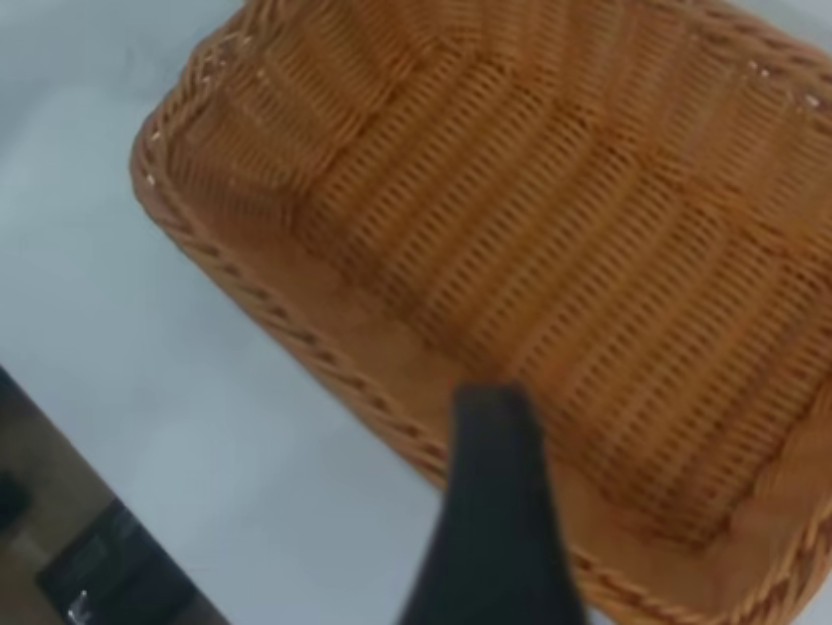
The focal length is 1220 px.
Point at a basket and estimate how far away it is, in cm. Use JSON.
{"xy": [281, 253], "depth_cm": 50.5}
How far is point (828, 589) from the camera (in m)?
0.46
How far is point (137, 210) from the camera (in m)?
0.58
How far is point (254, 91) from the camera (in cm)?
50.7
